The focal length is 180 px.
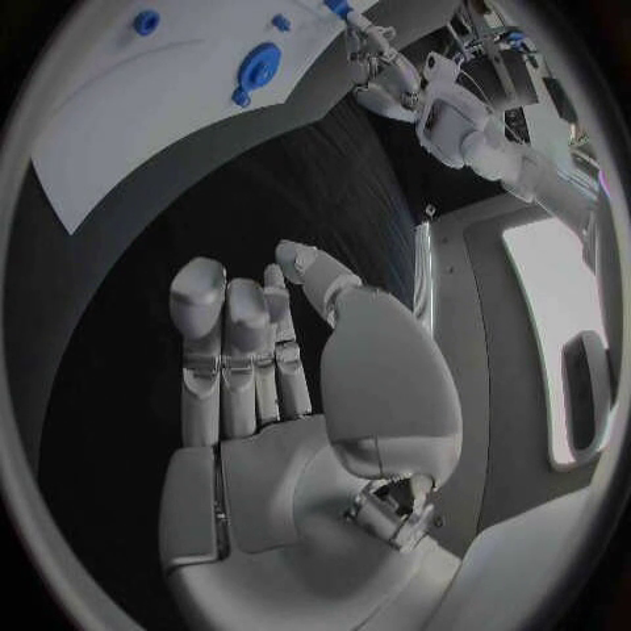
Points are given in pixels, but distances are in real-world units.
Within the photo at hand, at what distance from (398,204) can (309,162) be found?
159.0 centimetres

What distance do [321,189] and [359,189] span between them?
511mm

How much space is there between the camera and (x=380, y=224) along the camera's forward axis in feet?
4.90

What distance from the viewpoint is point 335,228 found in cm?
103.3

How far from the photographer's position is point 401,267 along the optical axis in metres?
1.79

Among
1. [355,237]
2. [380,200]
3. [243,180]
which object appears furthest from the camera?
[380,200]

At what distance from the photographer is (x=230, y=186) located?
59.1 cm

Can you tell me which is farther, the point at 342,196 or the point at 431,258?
the point at 431,258

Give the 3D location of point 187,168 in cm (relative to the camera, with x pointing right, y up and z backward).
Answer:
(-19.0, 18.0, -19.9)

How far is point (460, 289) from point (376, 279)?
1.25m

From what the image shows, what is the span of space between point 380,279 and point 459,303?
113.3 centimetres

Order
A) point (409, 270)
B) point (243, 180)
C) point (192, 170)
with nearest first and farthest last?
1. point (192, 170)
2. point (243, 180)
3. point (409, 270)

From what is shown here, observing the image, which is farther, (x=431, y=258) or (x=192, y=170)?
(x=431, y=258)

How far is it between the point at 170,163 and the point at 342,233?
3.378 ft

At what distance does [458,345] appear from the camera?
148.0 cm

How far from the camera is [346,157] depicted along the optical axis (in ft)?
3.92

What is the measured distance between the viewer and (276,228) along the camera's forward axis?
74.2cm

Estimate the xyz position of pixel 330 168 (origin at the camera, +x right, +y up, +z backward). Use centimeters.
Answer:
(13.6, 78.8, -104.3)

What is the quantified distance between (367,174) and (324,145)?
602 millimetres

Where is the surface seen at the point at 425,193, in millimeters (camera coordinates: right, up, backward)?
(1684, 1419, -2055)

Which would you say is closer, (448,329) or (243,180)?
(243,180)

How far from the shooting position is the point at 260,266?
2.232 feet

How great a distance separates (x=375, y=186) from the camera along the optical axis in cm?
150.3
